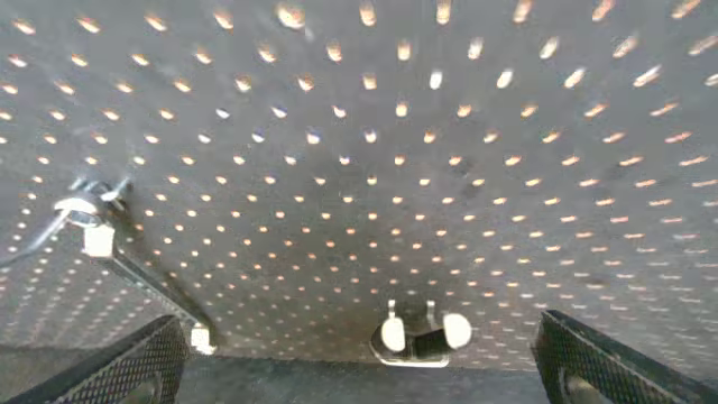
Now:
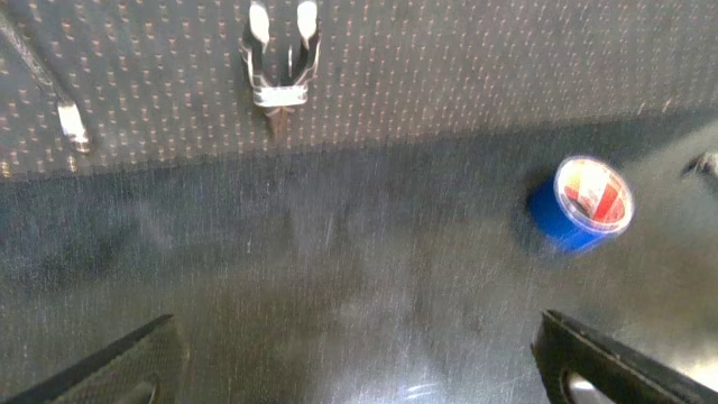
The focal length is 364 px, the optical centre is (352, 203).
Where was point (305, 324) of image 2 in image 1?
out of view
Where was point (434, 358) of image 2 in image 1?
out of view
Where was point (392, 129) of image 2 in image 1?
hidden
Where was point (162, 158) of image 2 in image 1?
[282, 357]
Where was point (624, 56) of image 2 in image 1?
out of view
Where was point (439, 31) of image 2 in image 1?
[647, 299]
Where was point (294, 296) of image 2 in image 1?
out of view
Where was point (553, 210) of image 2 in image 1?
out of view
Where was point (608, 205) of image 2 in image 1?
out of view
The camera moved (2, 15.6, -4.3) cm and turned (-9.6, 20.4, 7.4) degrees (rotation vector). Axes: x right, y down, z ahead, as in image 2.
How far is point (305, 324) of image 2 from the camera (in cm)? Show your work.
In image 1: out of view, so can't triangulate
Depth ≈ 31.5 cm
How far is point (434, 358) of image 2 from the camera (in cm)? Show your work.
In image 1: out of view, so can't triangulate
Depth ≈ 31.9 cm
